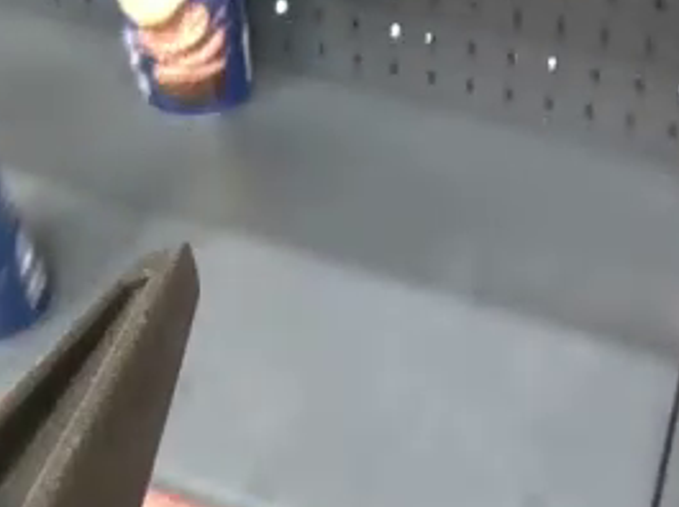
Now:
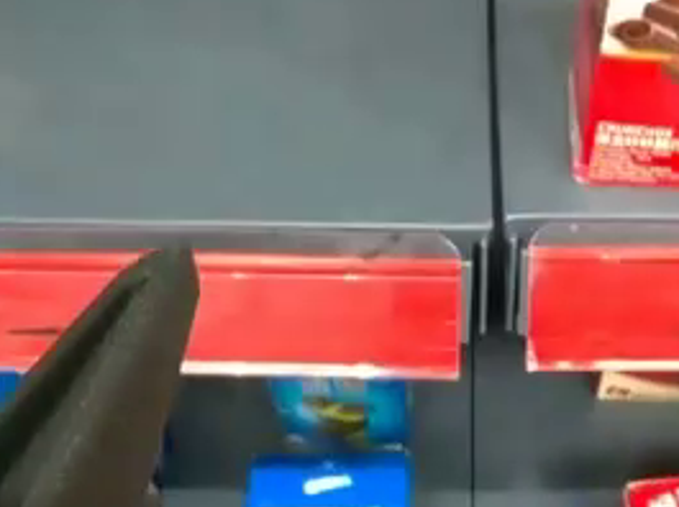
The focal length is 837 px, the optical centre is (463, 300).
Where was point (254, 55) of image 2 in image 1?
[472, 406]
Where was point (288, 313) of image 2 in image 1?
out of view
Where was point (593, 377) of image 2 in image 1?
out of view
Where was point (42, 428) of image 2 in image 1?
on the gripper
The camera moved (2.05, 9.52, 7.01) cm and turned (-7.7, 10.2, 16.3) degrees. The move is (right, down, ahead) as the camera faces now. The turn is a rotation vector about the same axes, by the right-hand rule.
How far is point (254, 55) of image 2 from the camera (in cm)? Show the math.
Match in image 1: (472, 406)
Lens distortion: small
Without the rotation = (472, 406) rotated by (7.7, -10.2, -16.3) degrees = (338, 309)
Parallax in y = 309 − 55 = 254 px
Pixels from centre = 309 − 300 = 9 px
Depth = (focal length × move down − pixels from centre × move ahead) / parallax = (837 × 9.52 − 9 × 7.01) / 254 = (7968.24 − 63.09) / 254 = 7905.15 / 254 = 31.1 cm
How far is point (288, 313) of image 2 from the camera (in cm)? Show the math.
Match in image 1: out of view, so can't triangulate
Estimated depth ≈ 25.8 cm
